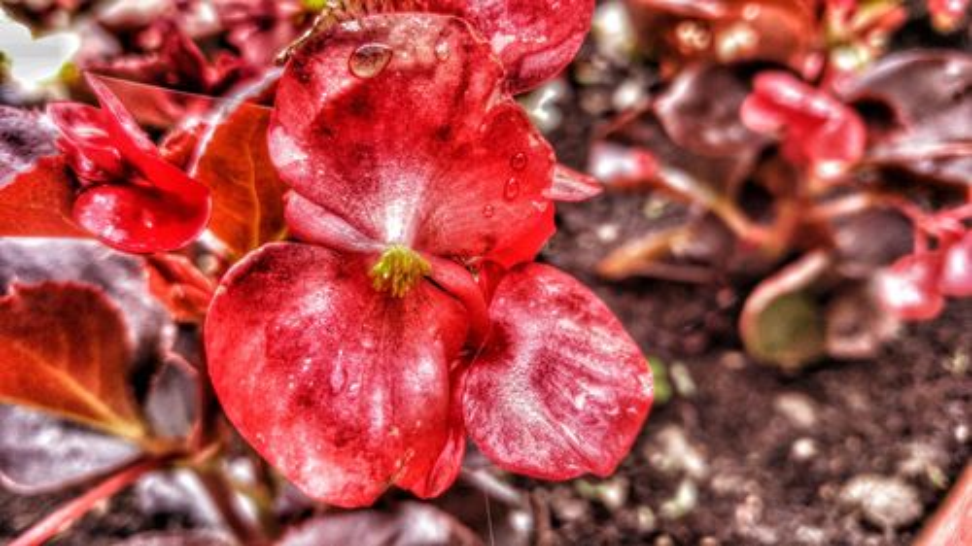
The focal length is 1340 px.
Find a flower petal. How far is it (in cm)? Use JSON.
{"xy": [411, 136], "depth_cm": 9.0}
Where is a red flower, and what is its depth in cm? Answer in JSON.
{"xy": [409, 282], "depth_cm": 9.3}
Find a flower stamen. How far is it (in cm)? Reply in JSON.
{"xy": [399, 271], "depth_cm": 9.2}
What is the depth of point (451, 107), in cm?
8.9
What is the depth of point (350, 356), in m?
0.093
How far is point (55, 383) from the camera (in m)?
0.128
